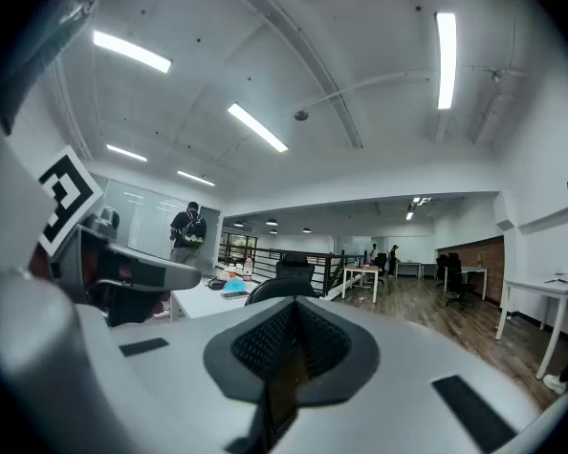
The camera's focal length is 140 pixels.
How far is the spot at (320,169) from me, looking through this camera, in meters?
3.464 m.
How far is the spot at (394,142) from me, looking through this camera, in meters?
2.326 m.
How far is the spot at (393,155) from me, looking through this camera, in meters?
2.337 m.
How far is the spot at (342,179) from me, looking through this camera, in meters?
3.037 m.
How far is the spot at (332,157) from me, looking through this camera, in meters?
3.283 m.
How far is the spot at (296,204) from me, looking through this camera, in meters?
3.747 m.
